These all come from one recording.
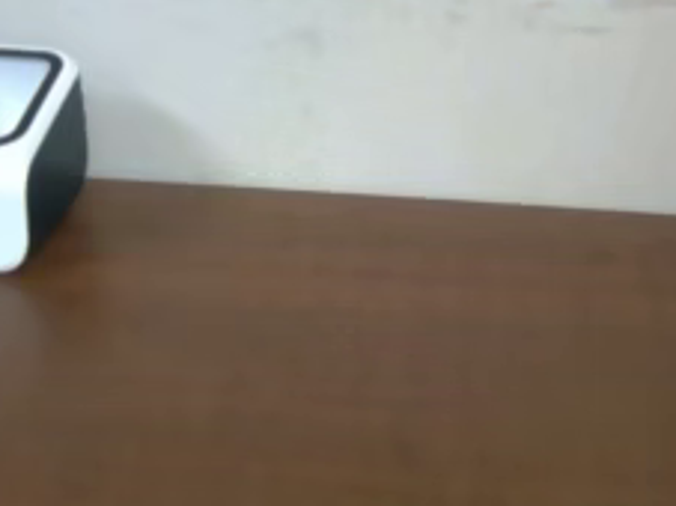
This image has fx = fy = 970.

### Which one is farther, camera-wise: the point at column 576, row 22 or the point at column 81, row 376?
The point at column 576, row 22.

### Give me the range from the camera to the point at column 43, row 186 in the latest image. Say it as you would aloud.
Five hundred thirty-nine millimetres.

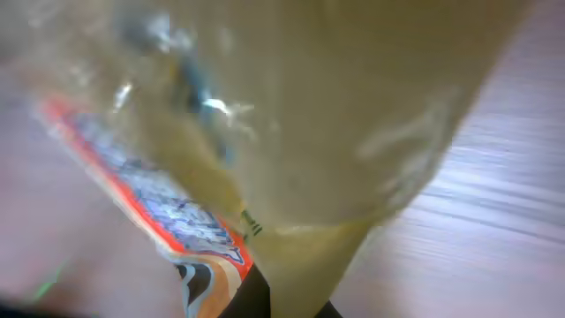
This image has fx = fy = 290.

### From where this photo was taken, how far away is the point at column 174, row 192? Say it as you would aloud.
One hundred sixty-two millimetres.

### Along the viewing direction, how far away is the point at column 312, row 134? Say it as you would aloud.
One hundred twenty-two millimetres.

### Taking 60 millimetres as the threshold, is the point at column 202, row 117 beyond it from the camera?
Yes.

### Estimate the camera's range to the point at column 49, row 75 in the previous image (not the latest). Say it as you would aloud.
Five hundred sixty-six millimetres.

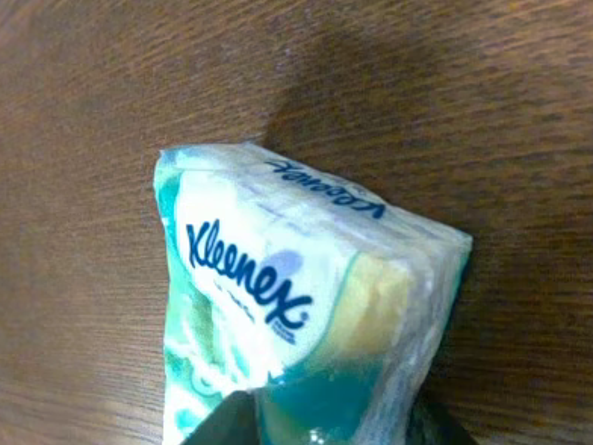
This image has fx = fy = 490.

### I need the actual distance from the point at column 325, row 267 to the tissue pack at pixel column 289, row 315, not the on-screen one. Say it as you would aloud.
Nine millimetres.

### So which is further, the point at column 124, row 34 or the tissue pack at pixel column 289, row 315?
The point at column 124, row 34.

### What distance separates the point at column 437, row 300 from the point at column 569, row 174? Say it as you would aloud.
Twenty-seven millimetres.

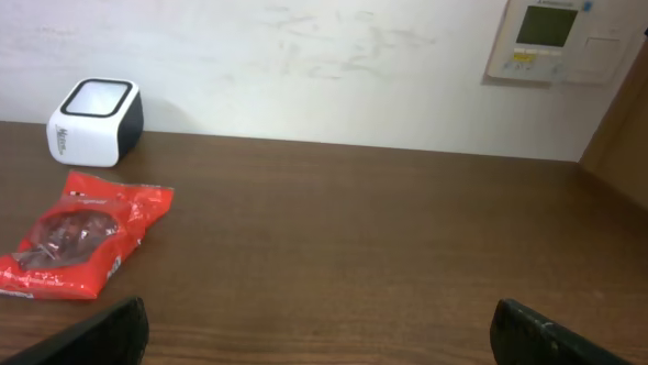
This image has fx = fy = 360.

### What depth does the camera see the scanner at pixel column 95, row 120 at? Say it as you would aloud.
Four hundred sixty-four millimetres.

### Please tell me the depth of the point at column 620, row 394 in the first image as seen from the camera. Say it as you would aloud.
Four hundred thirty-three millimetres.

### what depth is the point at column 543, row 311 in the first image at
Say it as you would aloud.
Five hundred one millimetres.

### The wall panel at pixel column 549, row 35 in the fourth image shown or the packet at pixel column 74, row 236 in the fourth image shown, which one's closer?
The packet.

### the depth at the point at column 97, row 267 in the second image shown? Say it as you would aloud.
Two hundred forty-nine millimetres.

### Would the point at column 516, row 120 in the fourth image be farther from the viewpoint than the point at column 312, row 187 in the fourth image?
Yes.

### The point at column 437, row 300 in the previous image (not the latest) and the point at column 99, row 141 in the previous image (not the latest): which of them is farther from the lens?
The point at column 99, row 141 in the previous image (not the latest).

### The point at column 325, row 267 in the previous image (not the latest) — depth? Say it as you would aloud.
Sixty-nine millimetres.

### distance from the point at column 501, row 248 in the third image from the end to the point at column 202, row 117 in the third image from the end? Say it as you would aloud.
One hundred fifty-eight millimetres.

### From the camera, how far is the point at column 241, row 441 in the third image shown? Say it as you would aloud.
Eighty-one millimetres.

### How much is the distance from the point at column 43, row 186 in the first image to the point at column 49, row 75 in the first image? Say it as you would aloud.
Sixty-nine millimetres.

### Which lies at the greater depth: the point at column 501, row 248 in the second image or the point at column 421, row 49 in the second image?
The point at column 501, row 248 in the second image.

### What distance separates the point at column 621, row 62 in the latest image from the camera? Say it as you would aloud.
Six hundred nineteen millimetres.

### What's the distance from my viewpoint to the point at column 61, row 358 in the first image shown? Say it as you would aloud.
Four hundred fifty-six millimetres.

